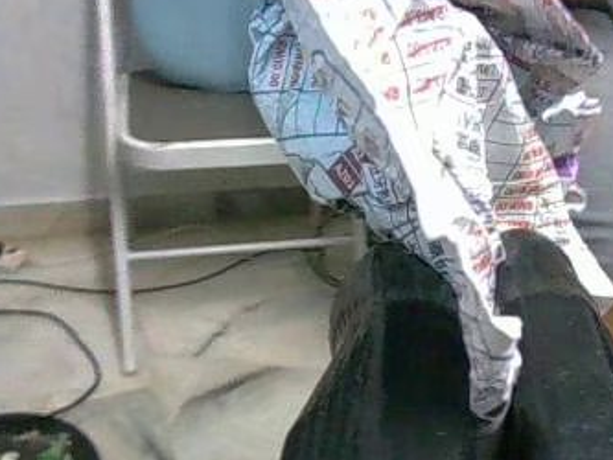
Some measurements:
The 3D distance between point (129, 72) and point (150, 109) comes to 0.153 meters.
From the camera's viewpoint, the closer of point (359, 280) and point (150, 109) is point (359, 280).
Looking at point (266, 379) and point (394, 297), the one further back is point (266, 379).
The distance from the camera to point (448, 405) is 0.060 meters.
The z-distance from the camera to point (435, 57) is 0.084 meters.
